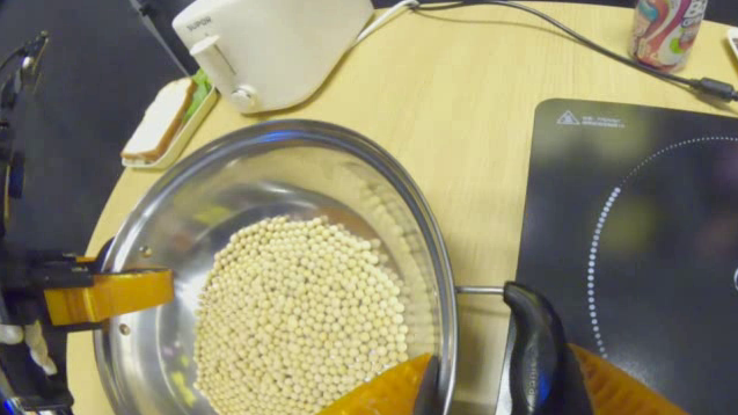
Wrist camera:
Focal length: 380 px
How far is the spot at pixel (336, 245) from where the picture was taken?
24.0 cm
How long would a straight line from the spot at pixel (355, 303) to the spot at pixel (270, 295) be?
6.4 cm
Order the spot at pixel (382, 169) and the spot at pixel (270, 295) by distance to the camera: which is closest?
the spot at pixel (382, 169)
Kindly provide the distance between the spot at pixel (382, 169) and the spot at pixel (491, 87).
19.1 cm
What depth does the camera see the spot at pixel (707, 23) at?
25.5 cm
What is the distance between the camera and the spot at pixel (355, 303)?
21.7 cm
